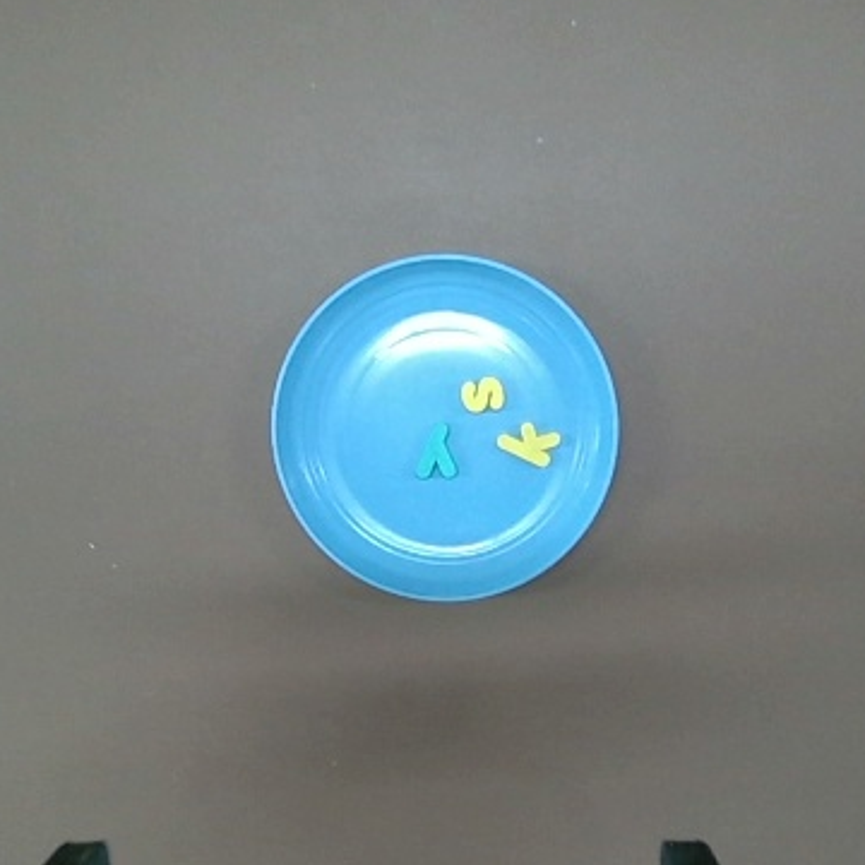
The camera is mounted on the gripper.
the blue plate at <443, 426> width (real) (mm): 196
depth of the blue plate at <443, 426> (mm): 544
